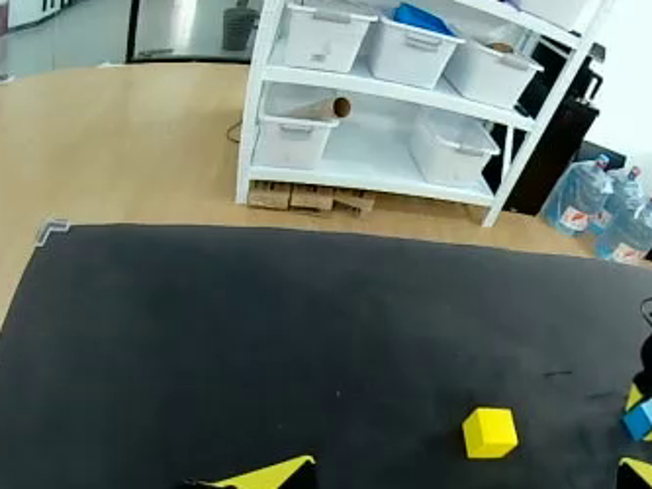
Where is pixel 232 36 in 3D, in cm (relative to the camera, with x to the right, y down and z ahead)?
(-80.5, -152.7, 275.1)

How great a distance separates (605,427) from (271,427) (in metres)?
0.307

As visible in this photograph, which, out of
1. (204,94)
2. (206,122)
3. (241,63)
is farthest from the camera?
(241,63)

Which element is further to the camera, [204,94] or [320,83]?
[204,94]

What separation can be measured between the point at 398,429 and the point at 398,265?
0.185 m

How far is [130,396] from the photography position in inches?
10.81

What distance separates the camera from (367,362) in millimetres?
328

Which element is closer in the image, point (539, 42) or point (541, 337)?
point (541, 337)

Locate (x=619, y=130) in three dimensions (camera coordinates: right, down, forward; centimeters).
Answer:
(167.6, -78.1, 196.5)

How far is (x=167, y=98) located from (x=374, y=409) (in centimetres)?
253.0

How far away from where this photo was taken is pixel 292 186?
1.706 metres

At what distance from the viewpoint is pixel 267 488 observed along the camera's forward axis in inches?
3.27

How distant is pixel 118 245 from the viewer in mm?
385

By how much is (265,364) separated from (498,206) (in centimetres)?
170.7

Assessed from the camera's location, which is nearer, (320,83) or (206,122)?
(320,83)

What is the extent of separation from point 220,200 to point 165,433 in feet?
4.899

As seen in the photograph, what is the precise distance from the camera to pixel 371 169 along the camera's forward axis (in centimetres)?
169.0

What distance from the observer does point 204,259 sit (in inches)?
15.32

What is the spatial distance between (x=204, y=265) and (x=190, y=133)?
187.5cm

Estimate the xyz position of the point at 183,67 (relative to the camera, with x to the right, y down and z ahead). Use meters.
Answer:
(-1.152, -1.312, 2.769)

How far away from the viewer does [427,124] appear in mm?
1706

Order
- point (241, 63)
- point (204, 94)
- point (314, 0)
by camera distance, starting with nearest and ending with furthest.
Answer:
point (314, 0) → point (204, 94) → point (241, 63)

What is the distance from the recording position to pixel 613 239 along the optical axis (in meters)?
1.756
